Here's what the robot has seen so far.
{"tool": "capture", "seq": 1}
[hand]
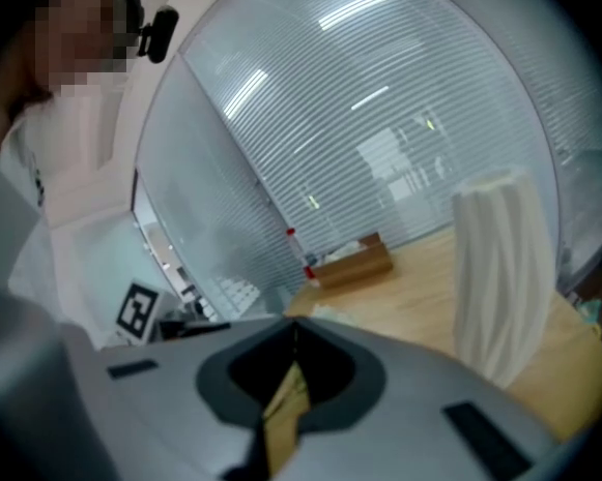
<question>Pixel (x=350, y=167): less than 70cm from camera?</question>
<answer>yes</answer>
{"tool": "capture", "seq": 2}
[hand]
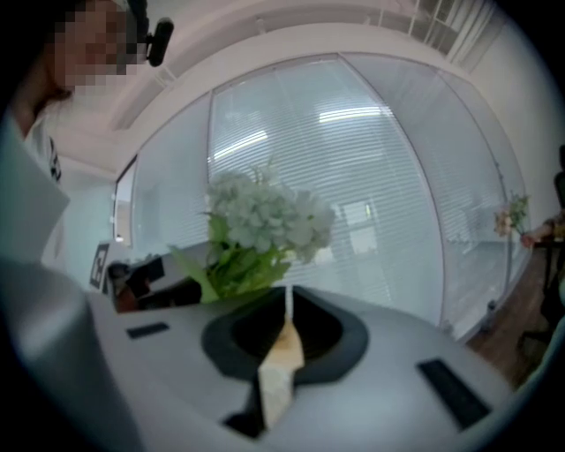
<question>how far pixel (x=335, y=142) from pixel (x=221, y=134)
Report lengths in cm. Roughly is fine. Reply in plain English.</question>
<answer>Best guess: 66cm.</answer>
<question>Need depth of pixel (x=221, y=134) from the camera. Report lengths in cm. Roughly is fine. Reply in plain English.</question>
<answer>Roughly 67cm from the viewpoint.</answer>
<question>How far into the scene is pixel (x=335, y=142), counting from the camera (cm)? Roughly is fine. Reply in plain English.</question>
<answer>The depth is 54cm.</answer>
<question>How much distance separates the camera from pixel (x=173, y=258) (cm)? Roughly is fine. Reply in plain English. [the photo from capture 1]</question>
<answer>207cm.</answer>
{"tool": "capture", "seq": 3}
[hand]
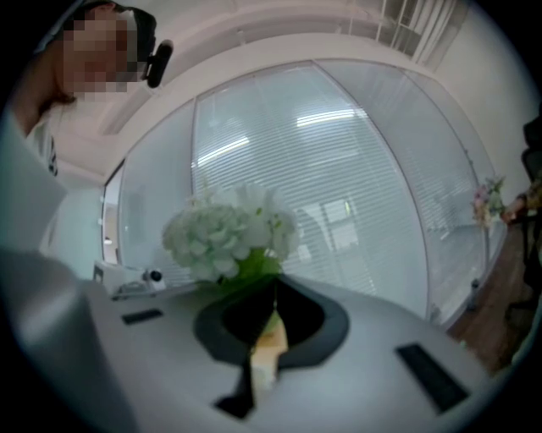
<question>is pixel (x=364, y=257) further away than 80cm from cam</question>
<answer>no</answer>
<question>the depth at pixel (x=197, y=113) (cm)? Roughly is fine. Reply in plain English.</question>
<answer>About 75cm.</answer>
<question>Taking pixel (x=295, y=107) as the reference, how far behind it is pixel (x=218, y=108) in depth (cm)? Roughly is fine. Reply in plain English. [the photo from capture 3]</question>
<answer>by 10cm</answer>
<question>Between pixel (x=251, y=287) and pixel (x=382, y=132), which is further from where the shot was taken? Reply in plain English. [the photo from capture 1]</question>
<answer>Pixel (x=251, y=287) is the more distant one.</answer>
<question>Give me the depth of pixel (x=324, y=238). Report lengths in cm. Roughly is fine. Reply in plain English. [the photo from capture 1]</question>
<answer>Pixel (x=324, y=238) sits about 59cm away.</answer>
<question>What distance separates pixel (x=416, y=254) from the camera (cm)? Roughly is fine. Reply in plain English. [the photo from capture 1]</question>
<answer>38cm, roughly.</answer>
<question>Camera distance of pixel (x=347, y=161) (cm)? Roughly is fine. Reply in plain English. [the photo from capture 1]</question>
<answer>I'd estimate 46cm.</answer>
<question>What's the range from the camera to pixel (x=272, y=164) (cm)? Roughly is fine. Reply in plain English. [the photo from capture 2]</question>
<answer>It's roughly 59cm from the lens.</answer>
